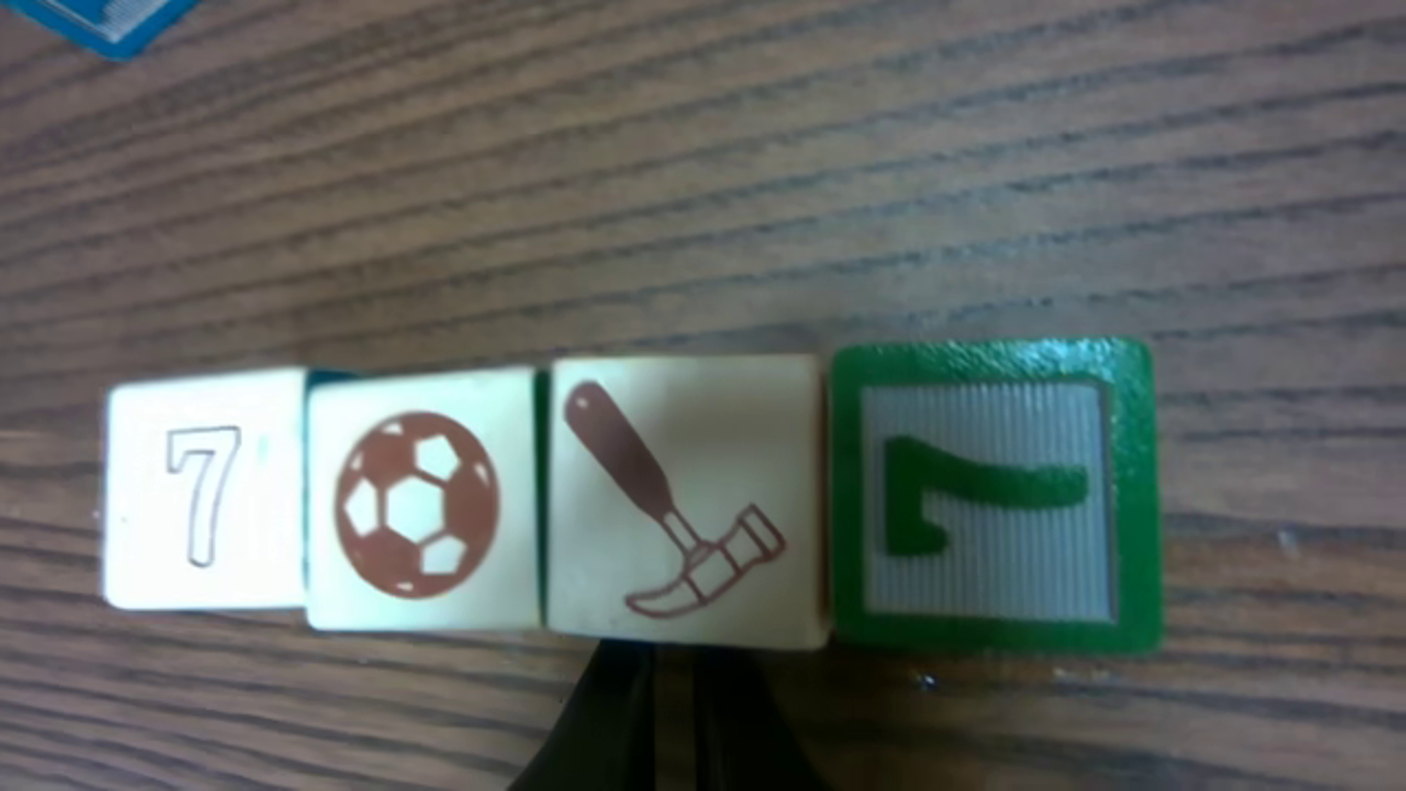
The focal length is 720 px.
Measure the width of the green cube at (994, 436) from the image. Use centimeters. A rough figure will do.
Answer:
The green cube at (994, 436): about 3 cm.
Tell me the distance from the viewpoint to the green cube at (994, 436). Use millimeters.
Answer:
I'd estimate 69 mm.
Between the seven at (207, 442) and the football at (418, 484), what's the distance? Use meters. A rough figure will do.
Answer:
About 0.03 m, straight-line.
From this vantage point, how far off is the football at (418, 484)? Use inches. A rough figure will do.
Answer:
The depth is 3 in.
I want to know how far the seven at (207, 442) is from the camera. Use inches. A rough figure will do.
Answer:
The camera is 4 in from the seven at (207, 442).
